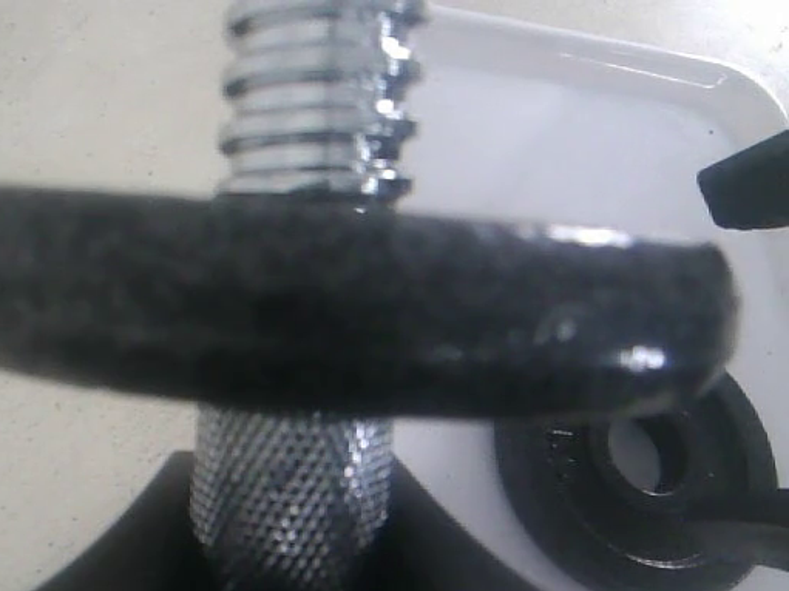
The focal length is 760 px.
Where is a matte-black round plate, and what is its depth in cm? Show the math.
Pixel: (623, 539)
Endpoints: (526, 529), (776, 477)
Apparent size = √((776 - 526)² + (529 - 477)²) = 255 px
Real size ≈ 8.0 cm
Distance from the camera = focal length · real size / apparent size = 760 · 8.0 / 255 = 23.8 cm
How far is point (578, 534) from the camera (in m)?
0.225
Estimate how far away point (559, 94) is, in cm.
31.4
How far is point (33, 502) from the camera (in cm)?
21.8
